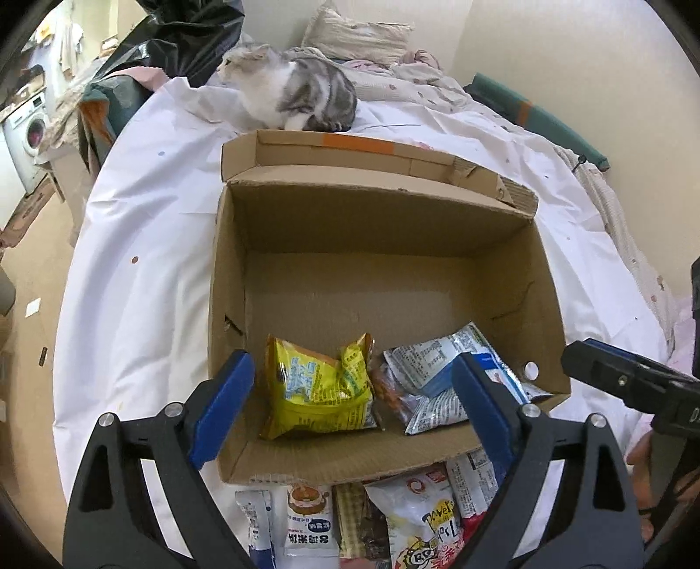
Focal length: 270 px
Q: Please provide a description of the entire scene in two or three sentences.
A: A brown cardboard box holding several packets rests on a white cloth, with further packets lying in front of it and the two jaws of a gripper in the foreground. A grey-and-white cat sits behind the box, near a black plastic bag and a pale pillow. A washing machine is visible in the background on the left.
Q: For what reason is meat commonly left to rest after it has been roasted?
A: Resting allows the meat to retain more of its juices when it is carved.
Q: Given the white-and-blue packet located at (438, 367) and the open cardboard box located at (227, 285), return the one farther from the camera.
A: white-and-blue packet
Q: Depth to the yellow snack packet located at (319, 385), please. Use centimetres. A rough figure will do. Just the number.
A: 18
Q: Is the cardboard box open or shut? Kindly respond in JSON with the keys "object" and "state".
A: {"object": "cardboard box", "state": "open"}
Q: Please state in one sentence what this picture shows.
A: A gripper with blue pads is positioned over a cardboard box containing colourful packets, while a grey-and-white cat sits behind the box on a surface covered in white cloth.
